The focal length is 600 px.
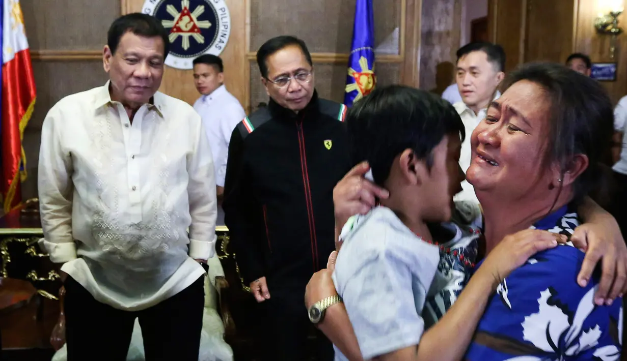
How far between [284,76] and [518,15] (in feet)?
15.7

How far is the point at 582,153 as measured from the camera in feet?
2.99

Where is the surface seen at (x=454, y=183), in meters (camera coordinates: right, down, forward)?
(0.24, 0.00, 1.04)

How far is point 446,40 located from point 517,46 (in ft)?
2.45

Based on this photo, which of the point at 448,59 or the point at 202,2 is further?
the point at 448,59

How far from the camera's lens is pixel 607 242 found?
0.90 meters

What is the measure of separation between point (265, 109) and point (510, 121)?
4.77ft

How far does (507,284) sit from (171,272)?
51.9 inches

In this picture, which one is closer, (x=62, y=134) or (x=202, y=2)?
(x=62, y=134)

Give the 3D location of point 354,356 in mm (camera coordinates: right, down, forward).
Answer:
(67, 285, 970)

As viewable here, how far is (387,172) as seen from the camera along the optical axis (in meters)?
1.04

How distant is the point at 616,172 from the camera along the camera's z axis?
14.1 feet

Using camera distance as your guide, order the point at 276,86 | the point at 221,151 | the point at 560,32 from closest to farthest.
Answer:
the point at 276,86, the point at 221,151, the point at 560,32

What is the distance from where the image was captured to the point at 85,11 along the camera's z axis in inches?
186

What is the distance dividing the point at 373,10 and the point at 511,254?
431cm

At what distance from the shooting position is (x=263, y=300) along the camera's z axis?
220cm

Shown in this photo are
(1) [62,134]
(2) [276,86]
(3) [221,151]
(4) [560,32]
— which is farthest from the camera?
(4) [560,32]

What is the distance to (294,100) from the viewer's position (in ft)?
7.25

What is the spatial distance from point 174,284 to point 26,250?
1.69m

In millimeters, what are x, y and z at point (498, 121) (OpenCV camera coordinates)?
(305, -98, 987)

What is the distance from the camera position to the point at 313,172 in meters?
2.16

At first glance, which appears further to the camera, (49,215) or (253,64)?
(253,64)

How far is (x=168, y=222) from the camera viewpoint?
189cm
